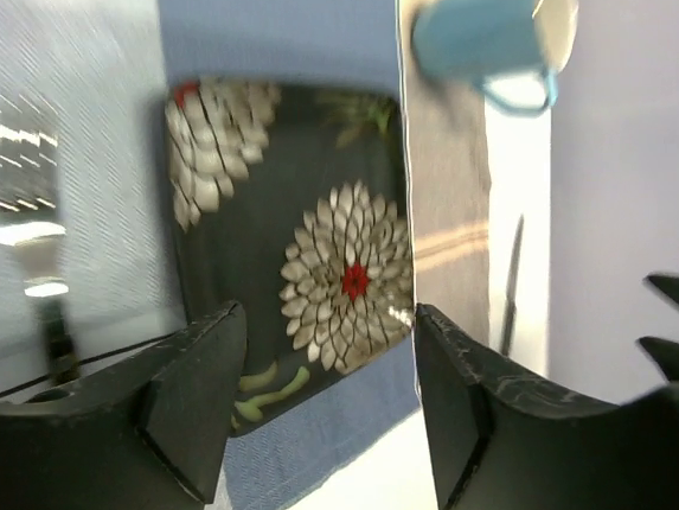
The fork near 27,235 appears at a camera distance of 19.6cm.
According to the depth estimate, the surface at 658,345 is 32.8cm from the camera.
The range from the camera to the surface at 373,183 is 35.2cm.
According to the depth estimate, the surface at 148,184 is 23.3cm from the camera.
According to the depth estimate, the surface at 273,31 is 28.3cm from the camera.
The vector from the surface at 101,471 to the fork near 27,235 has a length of 17.2cm.
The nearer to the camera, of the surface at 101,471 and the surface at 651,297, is the surface at 101,471.
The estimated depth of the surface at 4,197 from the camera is 18.9cm.
